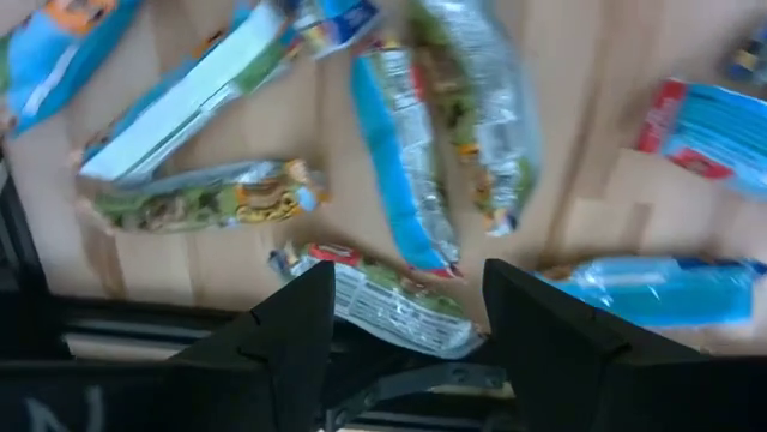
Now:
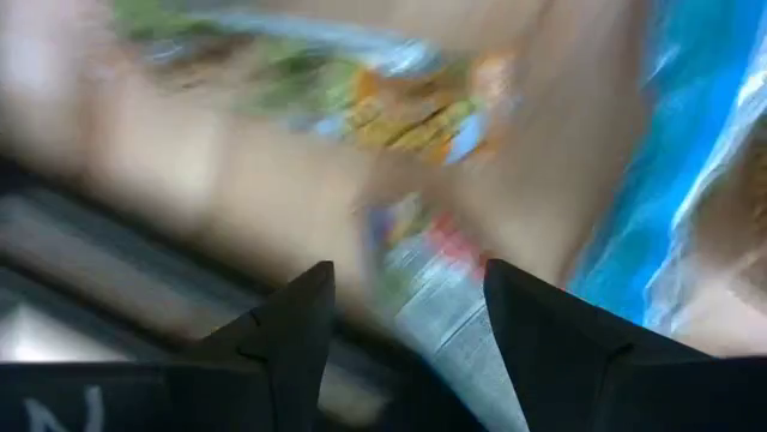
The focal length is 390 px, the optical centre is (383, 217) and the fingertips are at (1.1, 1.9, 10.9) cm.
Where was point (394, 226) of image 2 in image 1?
[288, 258]
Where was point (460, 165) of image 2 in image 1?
[312, 214]
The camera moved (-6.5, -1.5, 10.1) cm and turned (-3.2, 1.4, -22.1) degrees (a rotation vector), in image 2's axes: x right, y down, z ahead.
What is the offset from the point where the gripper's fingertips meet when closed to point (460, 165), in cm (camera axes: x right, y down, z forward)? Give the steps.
In image 1: (312, 214)
Lens distortion: small
Corrected for the turn = (312, 214) rotated by (3.2, -1.4, 22.1) degrees = (313, 164)
Disparity in x = 313 − 460 = -147 px
Pixels from centre = 313 − 383 = -70 px
Depth = (focal length × move right − pixels from centre × move ahead) / disparity = (390 × (-6.5) − (-70) × 10.1) / (-147) = (-2535 − (-707)) / (-147) = -1828 / (-147) = 12.4 cm
Right of the camera = (x − centre x) × depth / focal length = (460 − 383) × 12.4 / 390 = 2.4 cm
Down from the camera = (y − centre y) × depth / focal length = (165 − 217) × 12.4 / 390 = -1.7 cm
From the fingertips = (right, down, depth) − fingertips = (2.4, -1.7, 12.4) − (1.1, 1.9, 10.9) = (1.3, -3.6, 1.5) cm
Is that point where the fingertips would close? no
